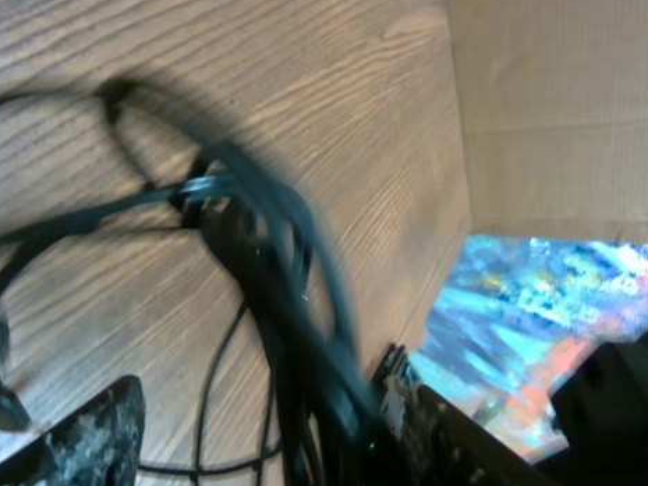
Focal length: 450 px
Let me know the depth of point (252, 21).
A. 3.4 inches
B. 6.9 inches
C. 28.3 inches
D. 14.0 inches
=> D. 14.0 inches
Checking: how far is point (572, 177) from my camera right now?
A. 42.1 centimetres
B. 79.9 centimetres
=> B. 79.9 centimetres
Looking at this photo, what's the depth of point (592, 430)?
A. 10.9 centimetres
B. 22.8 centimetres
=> A. 10.9 centimetres
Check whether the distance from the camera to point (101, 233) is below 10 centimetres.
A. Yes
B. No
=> B. No
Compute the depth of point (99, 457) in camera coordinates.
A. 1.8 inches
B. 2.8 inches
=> B. 2.8 inches
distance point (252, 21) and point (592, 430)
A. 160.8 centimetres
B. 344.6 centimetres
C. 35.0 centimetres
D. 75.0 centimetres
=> C. 35.0 centimetres
